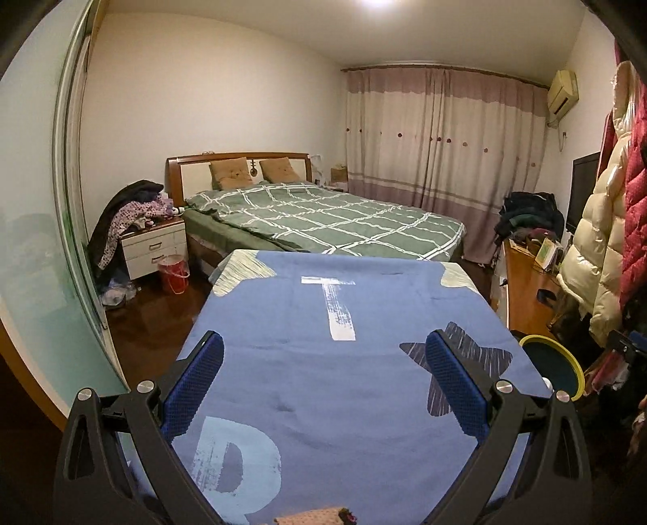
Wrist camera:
Between the green checked cover at (336, 218) and the blue cloth at (336, 396), the more distant from the lens is the green checked cover.
Measured from the camera, the nightstand at (154, 246) is 1.66 m away.
The red bucket at (174, 275) sits 1.66 m from the camera.
From the lens, the point at (208, 265) is about 1.78 m away.
The distance between the lens and the point at (504, 197) is 2.33 m.
Looking through the camera, the point at (119, 173) is about 1.53 m away.
Going straight from the red bucket at (174, 275) to the green checked cover at (336, 218) covers 1.30 m.
The blue cloth at (336, 396) lies at a distance from the point at (208, 265) of about 1.74 m.
